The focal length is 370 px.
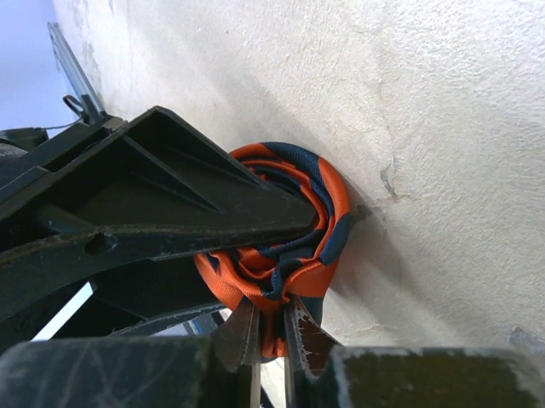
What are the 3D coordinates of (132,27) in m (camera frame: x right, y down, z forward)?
(-0.120, -0.152, 0.320)

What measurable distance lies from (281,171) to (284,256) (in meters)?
0.04

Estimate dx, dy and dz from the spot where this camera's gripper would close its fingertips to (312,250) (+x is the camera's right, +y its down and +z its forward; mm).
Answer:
(15, -19, 1)

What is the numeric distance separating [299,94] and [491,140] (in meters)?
0.09

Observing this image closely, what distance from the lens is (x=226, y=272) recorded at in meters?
0.14

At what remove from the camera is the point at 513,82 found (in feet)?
0.30

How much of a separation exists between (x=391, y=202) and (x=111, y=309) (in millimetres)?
127

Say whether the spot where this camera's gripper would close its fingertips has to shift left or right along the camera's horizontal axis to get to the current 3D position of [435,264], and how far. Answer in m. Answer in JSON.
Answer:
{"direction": "right", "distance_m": 0.056}

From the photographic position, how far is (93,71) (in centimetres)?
51.2

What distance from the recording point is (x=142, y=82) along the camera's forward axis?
342mm

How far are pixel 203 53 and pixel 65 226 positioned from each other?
151mm

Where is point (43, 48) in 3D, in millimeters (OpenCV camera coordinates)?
(-426, -291, 693)

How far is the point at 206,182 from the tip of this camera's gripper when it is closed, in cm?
5.3

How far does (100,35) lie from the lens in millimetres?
421

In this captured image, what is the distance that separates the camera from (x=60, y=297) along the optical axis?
15.0 centimetres

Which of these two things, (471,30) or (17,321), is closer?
(471,30)

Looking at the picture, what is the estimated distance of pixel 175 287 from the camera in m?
0.17

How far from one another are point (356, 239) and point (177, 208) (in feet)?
0.25

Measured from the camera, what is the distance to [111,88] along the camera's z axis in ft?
1.49

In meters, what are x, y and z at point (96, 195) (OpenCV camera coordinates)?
(-0.063, -0.003, 0.133)

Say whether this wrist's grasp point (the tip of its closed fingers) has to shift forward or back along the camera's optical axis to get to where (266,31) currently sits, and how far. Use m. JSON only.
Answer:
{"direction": "forward", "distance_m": 0.022}

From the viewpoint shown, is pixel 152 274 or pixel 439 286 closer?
pixel 439 286

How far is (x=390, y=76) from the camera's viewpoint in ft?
0.40

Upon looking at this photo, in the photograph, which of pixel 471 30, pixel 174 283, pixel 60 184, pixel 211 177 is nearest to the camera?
pixel 471 30

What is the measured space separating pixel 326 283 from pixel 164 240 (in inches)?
2.54

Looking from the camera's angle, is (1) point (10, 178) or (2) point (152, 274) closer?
(1) point (10, 178)

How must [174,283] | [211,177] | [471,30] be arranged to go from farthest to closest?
1. [174,283]
2. [211,177]
3. [471,30]
